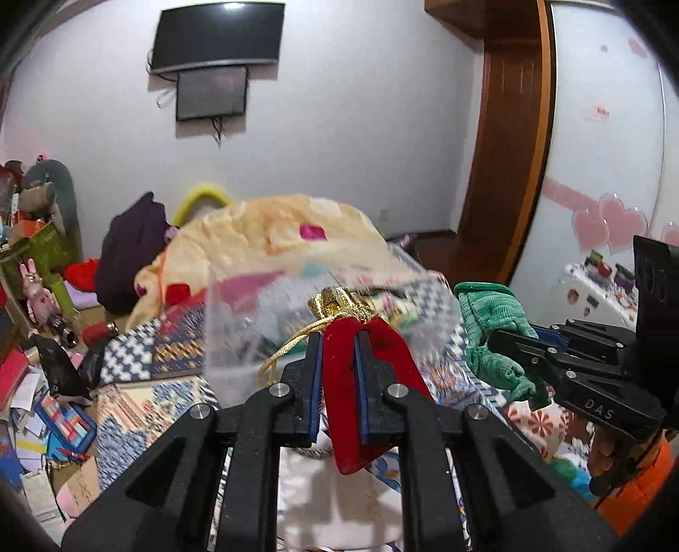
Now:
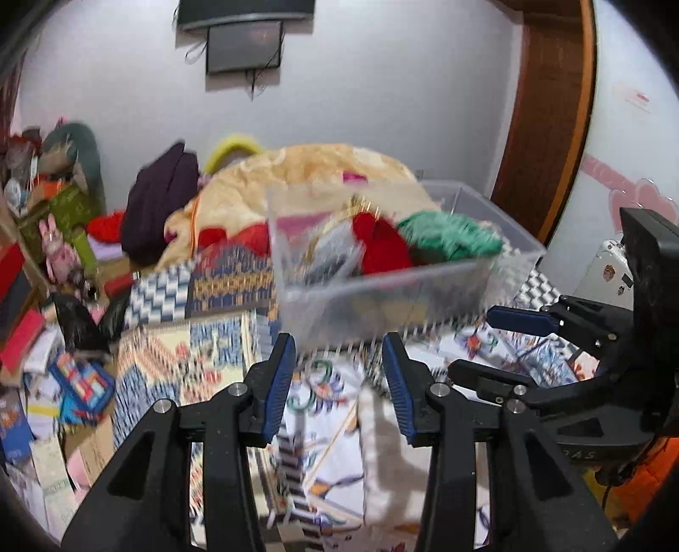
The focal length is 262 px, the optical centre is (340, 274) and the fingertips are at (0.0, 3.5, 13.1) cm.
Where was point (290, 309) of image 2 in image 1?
[219, 383]
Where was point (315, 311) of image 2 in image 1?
[244, 382]
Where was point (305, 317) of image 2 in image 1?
[233, 387]
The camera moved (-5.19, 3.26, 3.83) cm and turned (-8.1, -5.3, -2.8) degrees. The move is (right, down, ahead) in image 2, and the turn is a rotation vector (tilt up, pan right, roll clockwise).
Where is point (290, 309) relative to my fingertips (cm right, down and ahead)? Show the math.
Match in image 1: (219, 383)
Lens distortion: too large to triangulate
Estimated depth ≈ 15.0 cm
Right of the camera = (x − centre x) × depth ÷ focal length = (290 − 340) × 15.0 ÷ 262 = -2.9 cm
Down from the camera = (y − centre y) × depth ÷ focal length = (309 − 274) × 15.0 ÷ 262 = 2.0 cm
Offset = (right, down, depth) − fingertips = (-2.9, 2.0, 15.0) − (0.0, 3.5, 13.1) = (-2.9, -1.5, 1.9) cm
Between the fingers? no
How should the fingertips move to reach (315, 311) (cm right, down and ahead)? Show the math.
Match in image 1: (244, 382)
Lens distortion: too large to triangulate
Estimated depth ≈ 15.9 cm
Right of the camera = (x − centre x) × depth ÷ focal length = (315 − 340) × 15.9 ÷ 262 = -1.5 cm
Down from the camera = (y − centre y) × depth ÷ focal length = (311 − 274) × 15.9 ÷ 262 = 2.2 cm
Offset = (right, down, depth) − fingertips = (-1.5, 2.2, 15.9) − (0.0, 3.5, 13.1) = (-1.5, -1.3, 2.8) cm
Between the fingers? no
